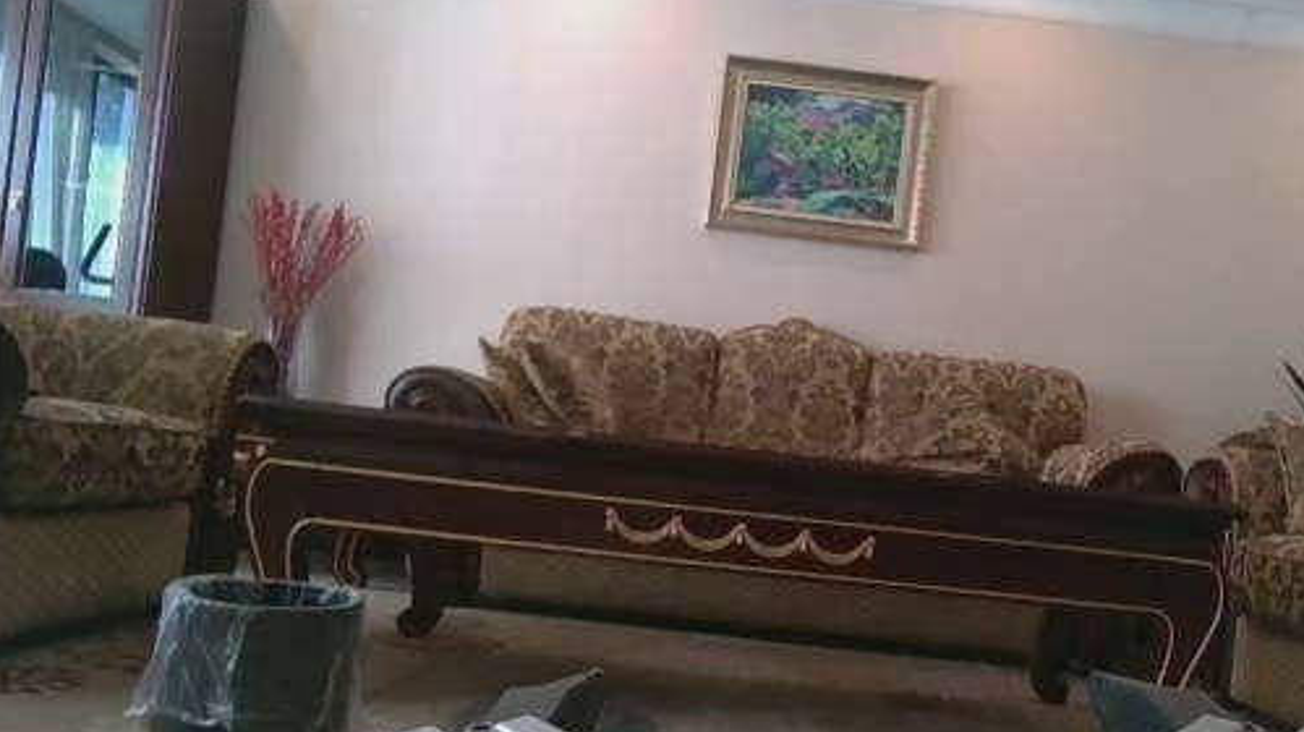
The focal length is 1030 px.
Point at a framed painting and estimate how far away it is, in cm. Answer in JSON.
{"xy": [821, 160], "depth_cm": 380.9}
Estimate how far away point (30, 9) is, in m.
3.313
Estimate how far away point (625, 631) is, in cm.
279.2
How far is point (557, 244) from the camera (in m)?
3.788
